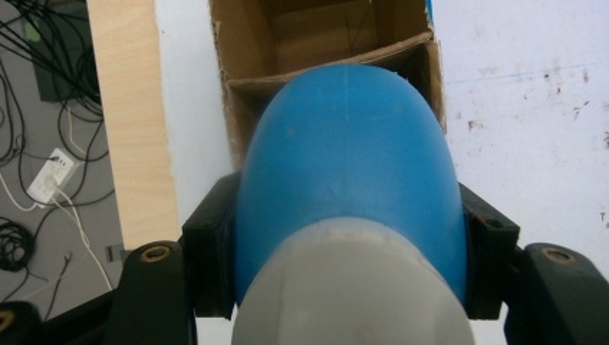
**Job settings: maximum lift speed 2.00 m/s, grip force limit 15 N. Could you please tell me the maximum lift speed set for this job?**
2.00 m/s

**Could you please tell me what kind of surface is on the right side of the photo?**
A white, marked surface

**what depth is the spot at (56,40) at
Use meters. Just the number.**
1.01

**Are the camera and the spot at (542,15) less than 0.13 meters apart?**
no

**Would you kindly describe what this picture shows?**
A gripper's black fingers are on either side of a rounded blue and grey object above an open cardboard box, with a white surface around it and cables on the floor to the left.

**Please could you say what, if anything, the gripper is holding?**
It appears to be holding a smooth, rounded object that is blue and grey.

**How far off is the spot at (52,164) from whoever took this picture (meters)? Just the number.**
1.10

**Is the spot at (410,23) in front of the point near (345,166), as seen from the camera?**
no

